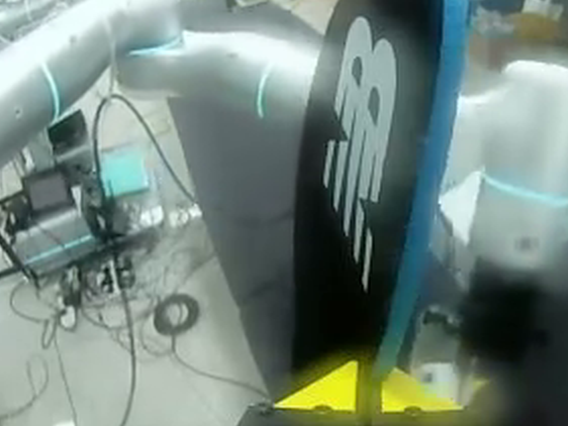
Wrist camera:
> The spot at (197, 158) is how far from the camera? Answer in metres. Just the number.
1.141
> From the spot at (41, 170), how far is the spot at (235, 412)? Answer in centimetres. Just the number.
139.0
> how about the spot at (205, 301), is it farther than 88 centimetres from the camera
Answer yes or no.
yes
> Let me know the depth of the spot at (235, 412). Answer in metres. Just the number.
1.370
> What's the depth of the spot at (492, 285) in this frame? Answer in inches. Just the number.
14.5
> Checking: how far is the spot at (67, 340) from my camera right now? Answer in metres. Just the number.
1.691
